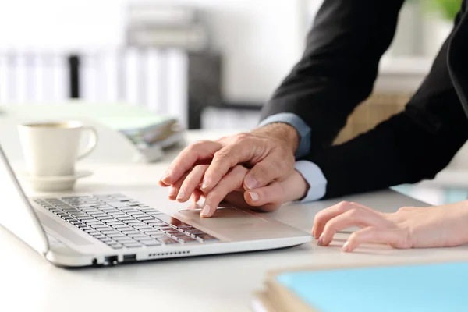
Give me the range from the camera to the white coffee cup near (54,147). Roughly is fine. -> 1.6 metres.
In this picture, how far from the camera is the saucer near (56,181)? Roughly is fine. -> 1.6 metres.
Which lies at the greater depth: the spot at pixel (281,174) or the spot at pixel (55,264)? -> The spot at pixel (281,174).
